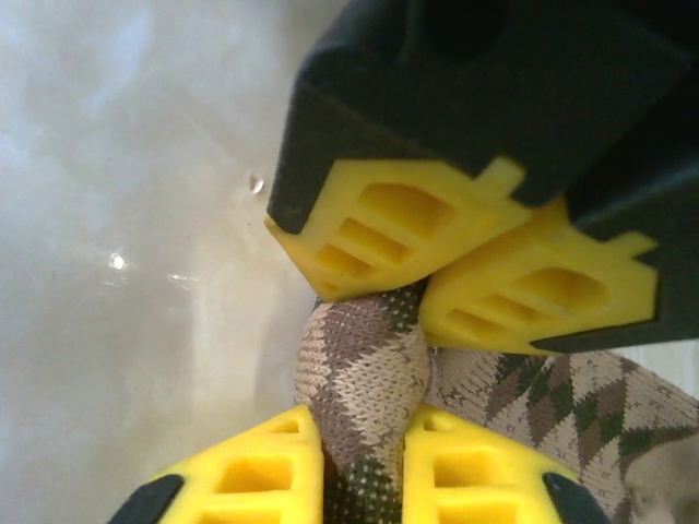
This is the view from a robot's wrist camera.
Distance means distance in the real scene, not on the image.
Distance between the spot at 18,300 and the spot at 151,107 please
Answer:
It's about 4.7 cm.
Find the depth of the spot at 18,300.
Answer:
Looks like 7.7 cm.
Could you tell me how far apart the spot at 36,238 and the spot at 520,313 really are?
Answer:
About 8.7 cm.
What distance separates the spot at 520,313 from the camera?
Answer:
I'd say 6.7 cm.
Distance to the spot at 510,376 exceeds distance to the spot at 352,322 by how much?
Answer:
By about 4.6 cm.
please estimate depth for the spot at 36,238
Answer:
That's 7.9 cm.
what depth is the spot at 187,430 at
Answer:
Roughly 9.0 cm.
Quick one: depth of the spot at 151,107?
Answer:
Estimated at 9.2 cm.
